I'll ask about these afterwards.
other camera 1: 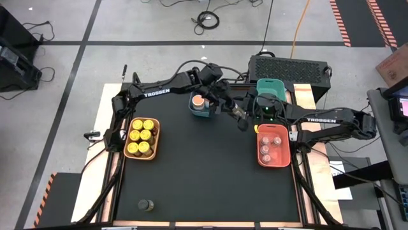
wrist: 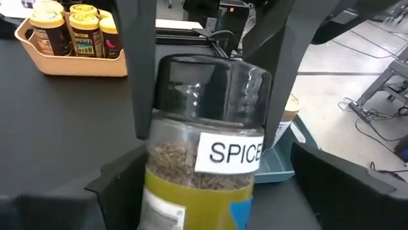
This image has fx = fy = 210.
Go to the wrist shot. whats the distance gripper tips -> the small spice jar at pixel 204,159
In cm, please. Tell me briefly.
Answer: approx 4.7 cm
